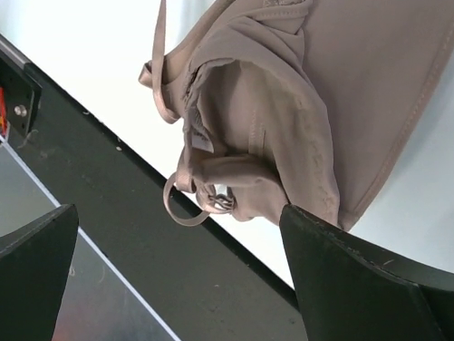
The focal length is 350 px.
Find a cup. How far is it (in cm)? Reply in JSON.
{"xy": [314, 86], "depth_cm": 17.1}
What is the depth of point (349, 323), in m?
0.09
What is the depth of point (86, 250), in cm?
40.8
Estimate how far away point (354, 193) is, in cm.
18.9
